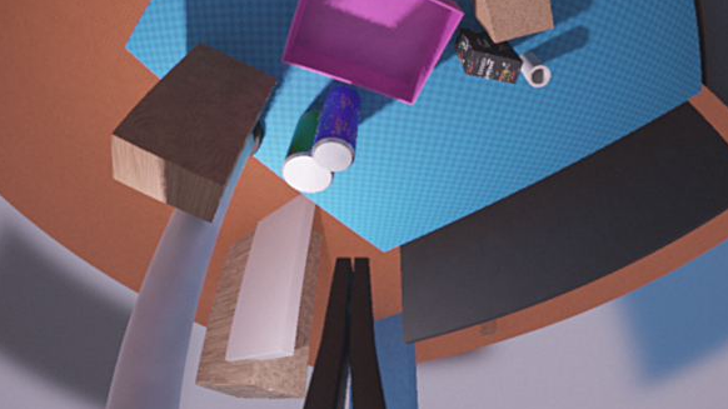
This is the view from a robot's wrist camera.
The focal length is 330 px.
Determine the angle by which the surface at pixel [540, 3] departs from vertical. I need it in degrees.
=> 90°
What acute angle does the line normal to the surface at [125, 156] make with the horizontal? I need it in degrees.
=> 90°
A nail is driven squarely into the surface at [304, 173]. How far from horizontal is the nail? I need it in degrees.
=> 90°
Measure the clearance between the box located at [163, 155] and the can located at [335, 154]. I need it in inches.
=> 3 inches
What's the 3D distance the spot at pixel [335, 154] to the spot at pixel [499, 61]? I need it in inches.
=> 9 inches
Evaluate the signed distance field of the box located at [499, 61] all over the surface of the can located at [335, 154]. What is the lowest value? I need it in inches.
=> 6 inches
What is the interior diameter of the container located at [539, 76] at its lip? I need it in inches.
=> 1 inch
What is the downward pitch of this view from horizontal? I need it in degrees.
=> 41°
